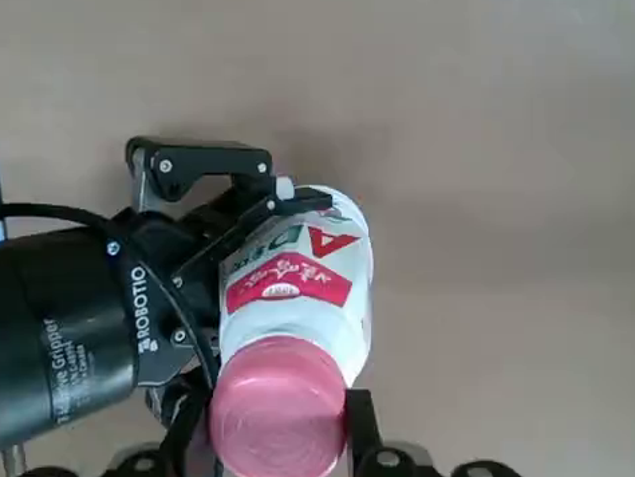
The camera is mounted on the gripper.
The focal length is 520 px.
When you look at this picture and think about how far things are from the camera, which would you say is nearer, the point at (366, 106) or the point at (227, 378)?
point at (227, 378)
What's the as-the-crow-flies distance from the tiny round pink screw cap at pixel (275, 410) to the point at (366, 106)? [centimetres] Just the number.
21.4
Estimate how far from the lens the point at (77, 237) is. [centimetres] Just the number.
19.6
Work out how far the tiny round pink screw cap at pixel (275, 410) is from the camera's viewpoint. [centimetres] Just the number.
14.4
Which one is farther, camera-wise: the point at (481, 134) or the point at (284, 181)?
point at (481, 134)
